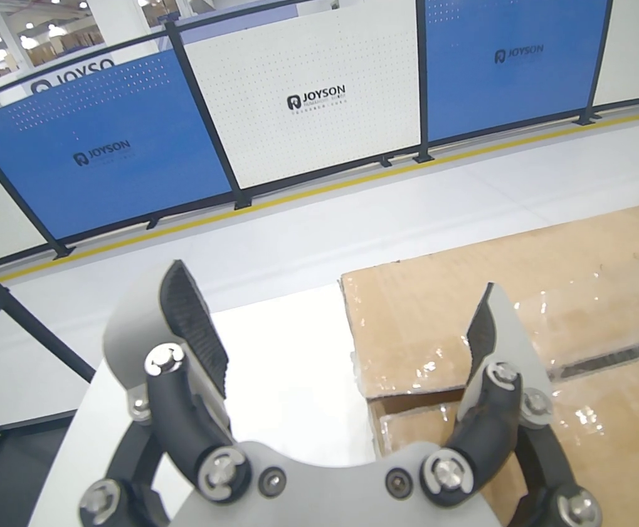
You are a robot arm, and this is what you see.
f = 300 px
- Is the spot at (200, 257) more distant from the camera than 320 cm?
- No
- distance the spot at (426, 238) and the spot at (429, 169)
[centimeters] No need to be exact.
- Roughly 89 cm in a straight line.
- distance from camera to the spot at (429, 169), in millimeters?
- 2205 mm from the camera.
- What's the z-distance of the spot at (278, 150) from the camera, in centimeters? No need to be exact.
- Its depth is about 219 cm.
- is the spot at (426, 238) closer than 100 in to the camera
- Yes
